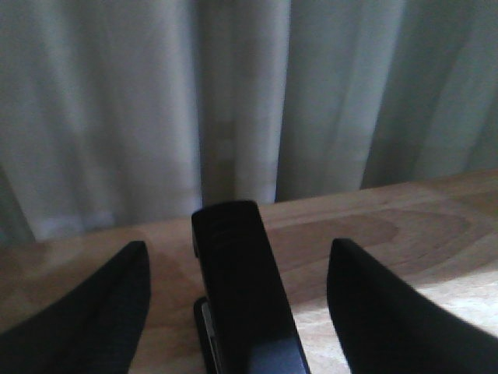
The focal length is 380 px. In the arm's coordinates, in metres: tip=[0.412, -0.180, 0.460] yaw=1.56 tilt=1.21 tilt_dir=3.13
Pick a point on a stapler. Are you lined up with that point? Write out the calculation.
Stapler: at (243, 296)
Where the gripper would land if lowered straight down: (236, 354)
Offset right in the picture ≈ 0.003 m
Offset up in the picture ≈ 0.023 m
Picture right, in the arm's axes = (cos(yaw), sin(yaw)) = (cos(1.56), sin(1.56)) = (0.011, 1.000)
Picture up, in the arm's axes = (-sin(yaw), cos(yaw)) = (-1.000, 0.011)
Move = offset right * picture right + offset up * picture up = 0.003 * (0.011, 1.000) + 0.023 * (-1.000, 0.011) = (-0.023, 0.003) m
Goal = tip + move = (0.412, -0.180) + (-0.023, 0.003) = (0.389, -0.177) m
Length of the move = sqrt((-0.023)^2 + 0.003^2) = 0.023 m
Lined up (within 0.02 m)? 0.023 >= 0.02, so no
